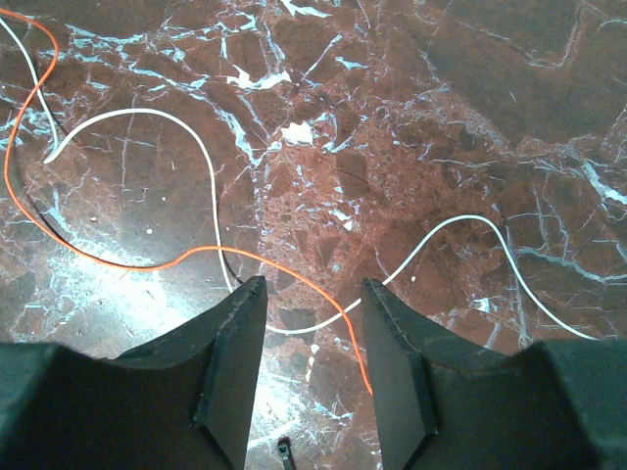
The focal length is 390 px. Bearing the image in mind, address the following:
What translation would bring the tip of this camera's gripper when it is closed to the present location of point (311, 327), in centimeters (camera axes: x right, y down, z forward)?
(0.2, 4.4, 11.8)

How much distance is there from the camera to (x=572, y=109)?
0.823ft

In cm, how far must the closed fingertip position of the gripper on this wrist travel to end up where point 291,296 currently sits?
11.9

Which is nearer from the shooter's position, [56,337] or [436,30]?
[436,30]

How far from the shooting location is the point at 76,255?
0.268 meters

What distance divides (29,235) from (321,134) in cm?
21.7

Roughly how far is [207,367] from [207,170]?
0.209 m

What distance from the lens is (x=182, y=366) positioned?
0.062m

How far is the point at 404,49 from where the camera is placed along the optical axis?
25.1 centimetres

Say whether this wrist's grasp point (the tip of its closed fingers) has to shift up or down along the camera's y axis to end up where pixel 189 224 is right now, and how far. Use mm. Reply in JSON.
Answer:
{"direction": "up", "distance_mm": 27}

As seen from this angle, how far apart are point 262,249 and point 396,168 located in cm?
10.6

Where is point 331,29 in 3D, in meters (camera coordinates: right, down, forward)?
(0.010, -0.137, 0.252)

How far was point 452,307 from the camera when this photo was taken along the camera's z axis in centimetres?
26.3

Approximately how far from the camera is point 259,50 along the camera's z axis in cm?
25.4

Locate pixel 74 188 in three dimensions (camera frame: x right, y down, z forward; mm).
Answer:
(-168, -34, 265)

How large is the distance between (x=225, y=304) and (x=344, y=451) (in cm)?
21.3

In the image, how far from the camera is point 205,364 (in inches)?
2.80

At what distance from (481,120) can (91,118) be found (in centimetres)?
26.4

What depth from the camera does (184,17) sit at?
254mm

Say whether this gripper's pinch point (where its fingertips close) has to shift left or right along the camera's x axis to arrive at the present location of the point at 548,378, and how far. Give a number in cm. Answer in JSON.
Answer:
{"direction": "right", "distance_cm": 2.5}

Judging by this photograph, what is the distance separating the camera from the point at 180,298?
26.8 centimetres

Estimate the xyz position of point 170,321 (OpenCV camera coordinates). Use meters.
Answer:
(-0.102, 0.059, 0.270)

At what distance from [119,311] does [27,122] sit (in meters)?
0.145
